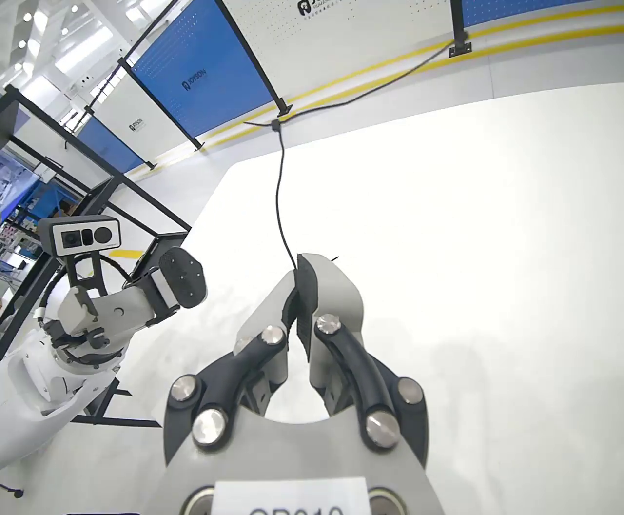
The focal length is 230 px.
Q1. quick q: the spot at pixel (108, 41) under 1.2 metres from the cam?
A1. nope

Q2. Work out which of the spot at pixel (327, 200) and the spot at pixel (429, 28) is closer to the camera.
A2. spot at pixel (327, 200)

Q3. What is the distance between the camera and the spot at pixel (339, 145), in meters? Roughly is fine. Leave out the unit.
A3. 0.5

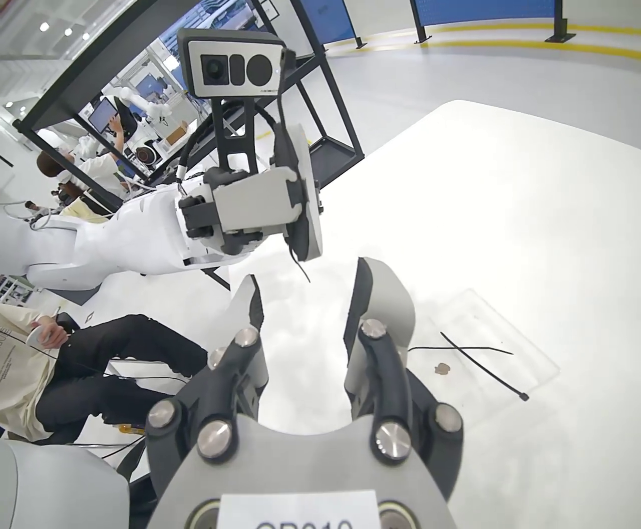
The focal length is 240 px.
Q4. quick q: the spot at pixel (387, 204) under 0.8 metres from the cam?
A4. yep

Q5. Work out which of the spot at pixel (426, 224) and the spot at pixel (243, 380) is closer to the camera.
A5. spot at pixel (243, 380)

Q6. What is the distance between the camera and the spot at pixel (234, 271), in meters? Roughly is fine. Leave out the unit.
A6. 0.5

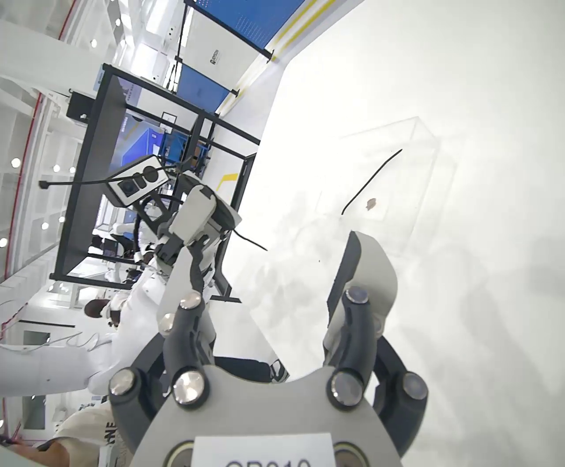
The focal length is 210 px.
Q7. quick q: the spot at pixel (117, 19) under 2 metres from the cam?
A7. nope

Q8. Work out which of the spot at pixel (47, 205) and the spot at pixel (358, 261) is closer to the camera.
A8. spot at pixel (358, 261)

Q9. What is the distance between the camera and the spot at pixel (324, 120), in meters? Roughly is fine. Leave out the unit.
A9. 0.4

